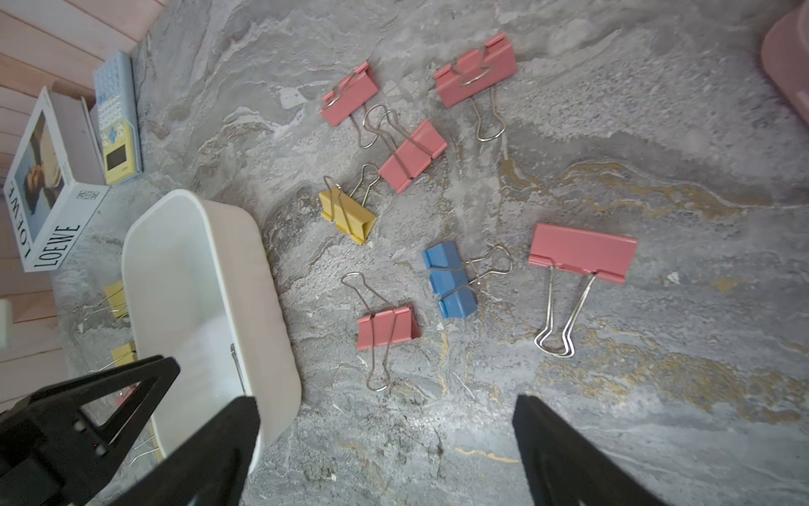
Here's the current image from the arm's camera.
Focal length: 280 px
Prompt: Would 'it's to the right of the pink binder clip at (582, 251)' be a correct hint for locating the blue clip at (442, 260) in this photo?
Response: no

Prompt: Does the blue clip at (442, 260) sit sideways between the pink binder clip at (582, 251) and the image's right edge?
Response: no

